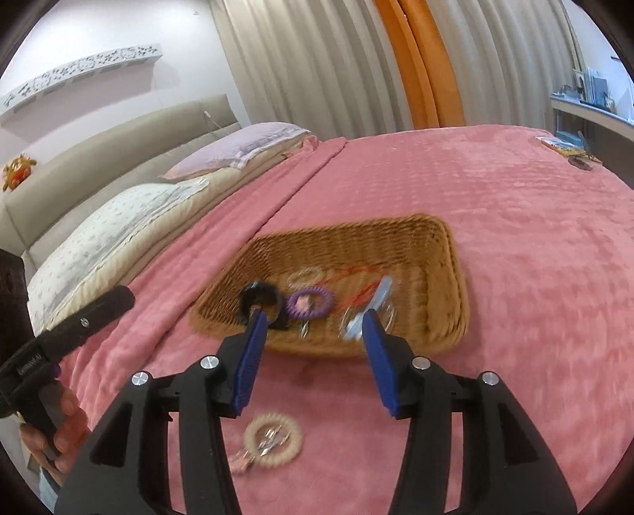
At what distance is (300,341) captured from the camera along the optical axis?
0.615 ft

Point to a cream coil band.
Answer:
[273,438]

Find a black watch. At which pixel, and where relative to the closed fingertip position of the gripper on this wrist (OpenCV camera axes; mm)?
[261, 299], offset (-66, 13, 154)

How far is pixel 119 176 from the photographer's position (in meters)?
0.826

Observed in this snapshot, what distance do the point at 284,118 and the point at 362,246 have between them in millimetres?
2014

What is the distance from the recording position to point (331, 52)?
1378 mm

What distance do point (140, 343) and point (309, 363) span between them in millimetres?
275

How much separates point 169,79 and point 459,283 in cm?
198.2

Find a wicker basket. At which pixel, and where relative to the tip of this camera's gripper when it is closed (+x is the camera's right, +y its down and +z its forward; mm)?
(443, 254), offset (127, -40, 93)

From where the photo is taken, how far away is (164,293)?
1.395 feet

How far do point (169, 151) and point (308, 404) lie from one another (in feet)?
4.570

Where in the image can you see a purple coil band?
(309,303)

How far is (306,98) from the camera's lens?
5.585ft

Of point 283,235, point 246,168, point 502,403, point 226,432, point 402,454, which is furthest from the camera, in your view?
point 246,168

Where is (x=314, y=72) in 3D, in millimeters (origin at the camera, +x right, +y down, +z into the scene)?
(-13, -1471, 1531)

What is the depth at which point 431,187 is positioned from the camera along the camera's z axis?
0.469 m

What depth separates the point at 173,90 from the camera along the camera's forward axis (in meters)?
1.204

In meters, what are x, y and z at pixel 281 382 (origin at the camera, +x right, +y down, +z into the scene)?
(-0.035, 0.125, 0.221)

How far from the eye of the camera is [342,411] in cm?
17.9

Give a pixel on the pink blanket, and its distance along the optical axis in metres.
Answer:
[515,238], 0.262 metres

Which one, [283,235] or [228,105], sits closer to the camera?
[283,235]
